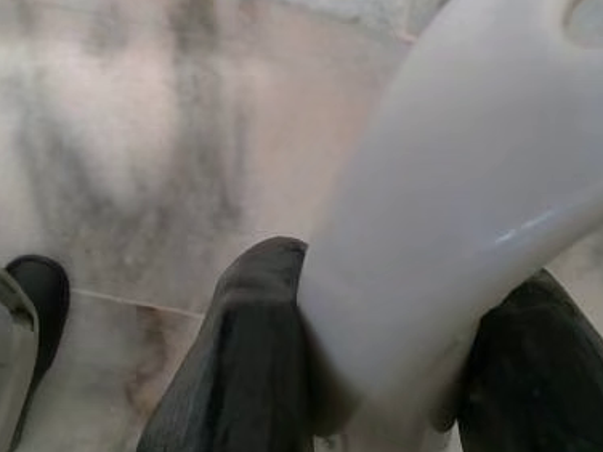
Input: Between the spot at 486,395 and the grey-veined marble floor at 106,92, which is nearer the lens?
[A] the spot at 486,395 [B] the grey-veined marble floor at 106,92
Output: A
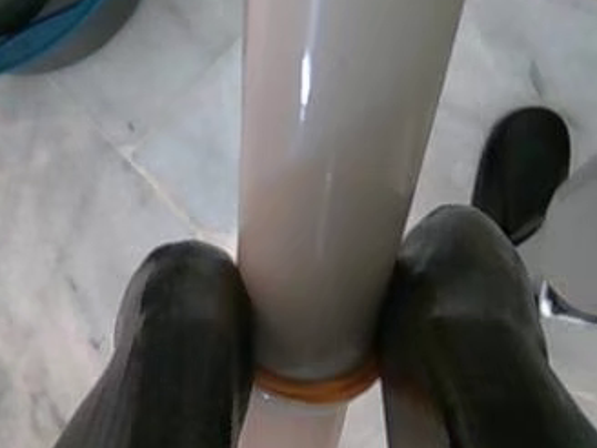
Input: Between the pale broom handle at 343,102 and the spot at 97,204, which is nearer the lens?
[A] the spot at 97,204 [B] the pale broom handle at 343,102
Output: B
